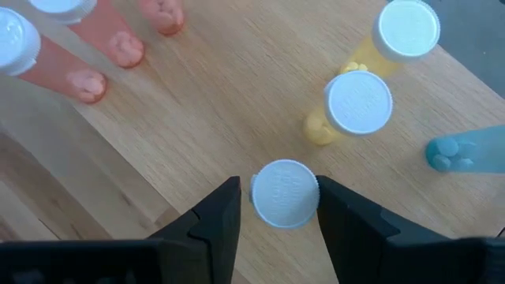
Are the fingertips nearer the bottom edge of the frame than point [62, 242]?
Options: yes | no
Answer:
no
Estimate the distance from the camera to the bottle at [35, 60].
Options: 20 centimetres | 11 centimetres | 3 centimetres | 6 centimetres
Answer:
11 centimetres
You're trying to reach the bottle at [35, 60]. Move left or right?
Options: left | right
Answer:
left
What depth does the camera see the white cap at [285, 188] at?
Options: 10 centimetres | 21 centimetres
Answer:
10 centimetres
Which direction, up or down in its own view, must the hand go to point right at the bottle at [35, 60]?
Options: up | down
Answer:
up
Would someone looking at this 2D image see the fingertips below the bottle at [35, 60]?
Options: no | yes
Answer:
yes
